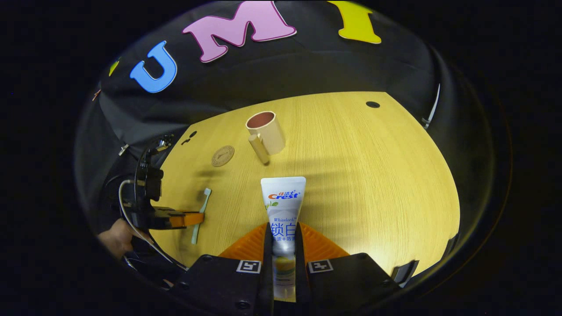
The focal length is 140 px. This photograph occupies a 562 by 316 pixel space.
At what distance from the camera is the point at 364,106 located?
41.0 cm

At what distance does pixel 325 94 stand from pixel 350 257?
0.636m

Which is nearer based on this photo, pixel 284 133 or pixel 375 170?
pixel 375 170

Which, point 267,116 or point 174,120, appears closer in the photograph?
point 267,116

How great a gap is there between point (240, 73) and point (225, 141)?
1.028 ft

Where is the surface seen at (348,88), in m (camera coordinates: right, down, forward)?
(0.283, -0.351, 0.472)

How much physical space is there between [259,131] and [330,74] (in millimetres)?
406

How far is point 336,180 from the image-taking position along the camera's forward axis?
27.5 cm

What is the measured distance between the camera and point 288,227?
0.119m

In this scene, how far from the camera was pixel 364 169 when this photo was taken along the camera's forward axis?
0.270m

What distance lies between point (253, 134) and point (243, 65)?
14.18 inches

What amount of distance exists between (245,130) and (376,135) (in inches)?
17.30

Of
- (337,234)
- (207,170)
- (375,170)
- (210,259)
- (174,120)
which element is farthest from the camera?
(174,120)

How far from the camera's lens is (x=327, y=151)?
1.084ft

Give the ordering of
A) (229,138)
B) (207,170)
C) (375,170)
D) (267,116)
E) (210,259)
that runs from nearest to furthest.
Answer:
(210,259)
(375,170)
(267,116)
(207,170)
(229,138)

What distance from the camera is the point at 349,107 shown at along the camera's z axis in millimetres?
429

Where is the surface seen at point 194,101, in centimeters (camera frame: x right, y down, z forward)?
(-43.7, -34.3, 55.1)

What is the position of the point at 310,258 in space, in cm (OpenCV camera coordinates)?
(2.0, 7.5, 7.4)

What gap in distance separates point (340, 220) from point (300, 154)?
201mm

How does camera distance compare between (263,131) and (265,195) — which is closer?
(265,195)

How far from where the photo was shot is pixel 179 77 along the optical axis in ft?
1.254

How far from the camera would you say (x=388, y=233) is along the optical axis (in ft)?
0.545

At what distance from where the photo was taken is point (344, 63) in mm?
364
